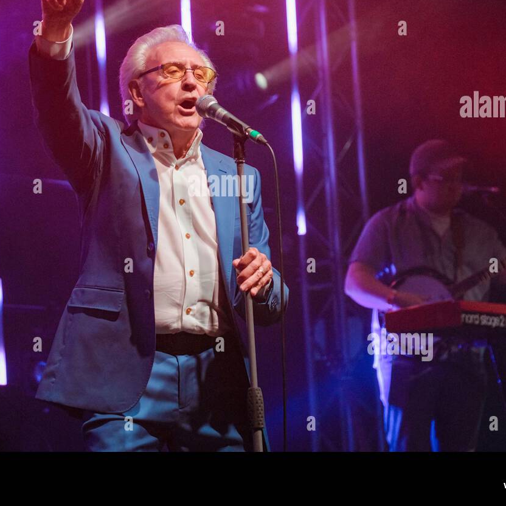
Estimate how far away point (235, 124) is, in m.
2.59
